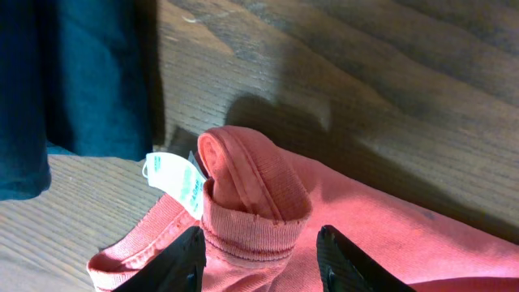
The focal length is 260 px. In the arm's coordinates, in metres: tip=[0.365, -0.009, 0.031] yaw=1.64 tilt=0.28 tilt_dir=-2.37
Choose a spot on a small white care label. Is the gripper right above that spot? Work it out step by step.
Small white care label: pixel (173, 175)
Where the gripper would land: (259, 237)
Gap right in the picture ≈ -0.052 m
Gap up in the picture ≈ 0.009 m
Picture right, in the arm's axes = (cos(yaw), sin(yaw)) = (cos(1.64), sin(1.64)) = (-0.069, 0.998)
Picture up, in the arm's axes = (-sin(yaw), cos(yaw)) = (-0.998, -0.069)
Move = gap right × picture right + gap up × picture up = -0.052 × (-0.069, 0.998) + 0.009 × (-0.998, -0.069) = (-0.005, -0.053) m
New position = tip + move = (0.365, -0.009) + (-0.005, -0.053) = (0.360, -0.062) m
Length of the move = √((-0.005)² + (-0.053)²) = 0.053 m
Lined up (within 0.02 m)? 0.053 ≥ 0.02, so no
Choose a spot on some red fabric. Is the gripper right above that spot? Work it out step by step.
Red fabric: pixel (268, 183)
Where the gripper would land: (259, 237)
Gap right in the picture ≈ 0.001 m
Gap up in the picture ≈ 0.018 m
Picture right, in the arm's axes = (cos(yaw), sin(yaw)) = (cos(1.64), sin(1.64)) = (-0.069, 0.998)
Picture up, in the arm's axes = (-sin(yaw), cos(yaw)) = (-0.998, -0.069)
Move = gap right × picture right + gap up × picture up = 0.001 × (-0.069, 0.998) + 0.018 × (-0.998, -0.069) = (-0.018, 0.000) m
New position = tip + move = (0.365, -0.009) + (-0.018, 0.000) = (0.347, -0.009) m
Length of the move = √((-0.018)² + 0.000²) = 0.018 m
Lined up (within 0.02 m)? 0.018 < 0.02, so yes
